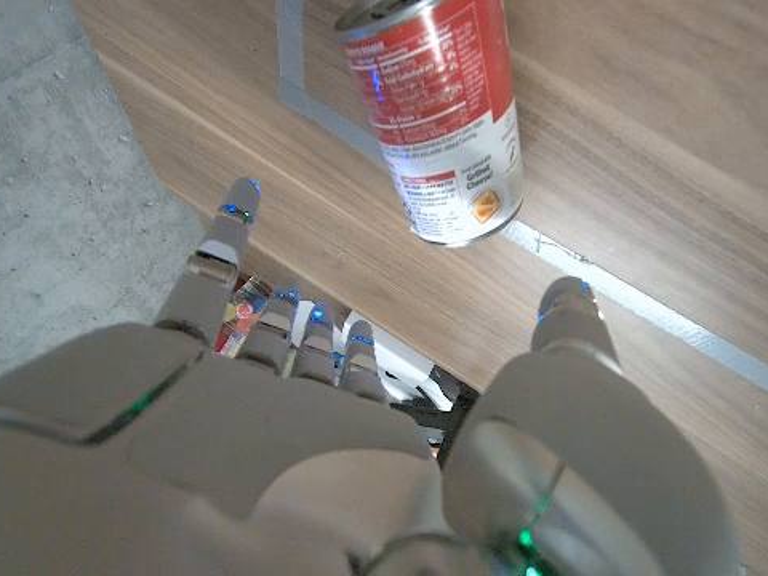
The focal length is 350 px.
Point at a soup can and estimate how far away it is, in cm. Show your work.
Location: (434, 117)
Edges: (374, 128), (515, 110)
Apparent span = sqrt((515 - 374)^2 + (128 - 110)^2) = 142 px
True span: about 6.2 cm
Depth = focal length * true span / apparent span = 350 * 6.2 / 142 = 15.3 cm
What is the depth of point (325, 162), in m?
0.292
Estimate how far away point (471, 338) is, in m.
0.375
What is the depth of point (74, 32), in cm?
31.9
